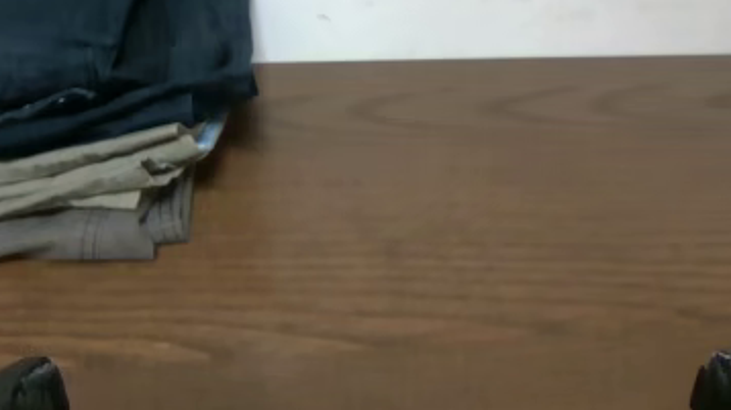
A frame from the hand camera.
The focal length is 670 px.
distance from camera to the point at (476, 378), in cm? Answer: The depth is 31.3 cm.
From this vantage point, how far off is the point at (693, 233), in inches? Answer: Looks like 15.8 in.
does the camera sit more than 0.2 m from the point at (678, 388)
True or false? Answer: True.
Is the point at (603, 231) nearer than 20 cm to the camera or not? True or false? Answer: False.
